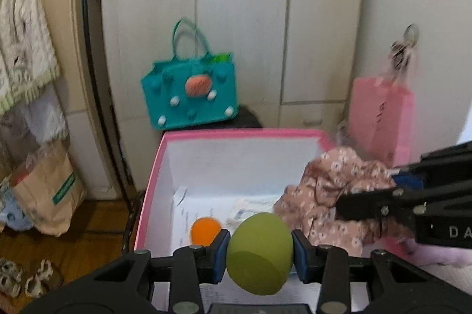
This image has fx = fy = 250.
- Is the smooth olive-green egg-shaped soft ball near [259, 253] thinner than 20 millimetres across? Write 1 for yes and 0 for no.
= 0
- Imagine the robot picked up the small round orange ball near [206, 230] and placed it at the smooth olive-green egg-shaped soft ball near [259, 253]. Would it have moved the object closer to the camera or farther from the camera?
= closer
